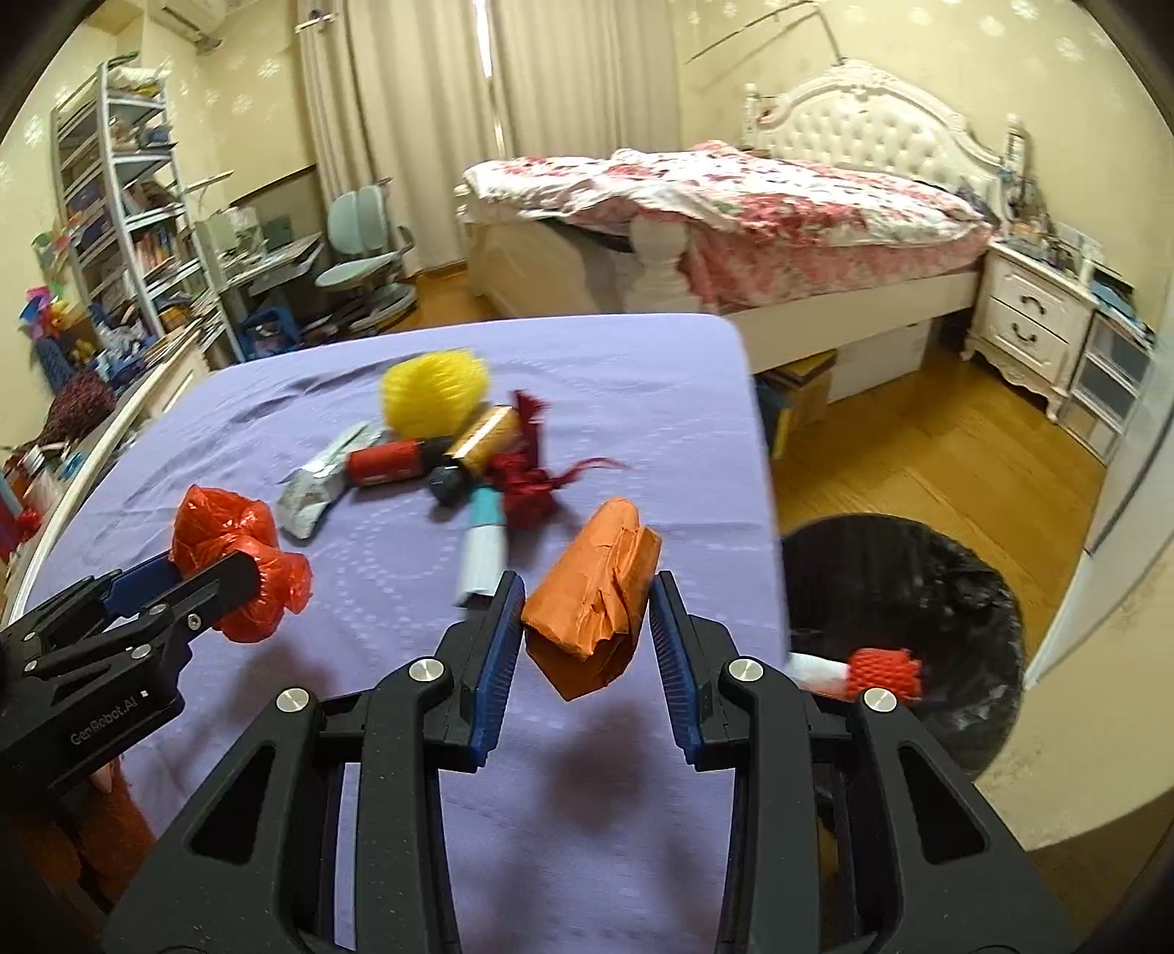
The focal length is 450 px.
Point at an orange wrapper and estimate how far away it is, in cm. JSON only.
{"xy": [585, 614], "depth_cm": 10.4}
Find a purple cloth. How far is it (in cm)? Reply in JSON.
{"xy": [585, 839], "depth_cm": 11.4}
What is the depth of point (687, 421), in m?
0.270
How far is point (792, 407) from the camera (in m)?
1.032
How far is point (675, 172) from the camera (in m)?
0.936
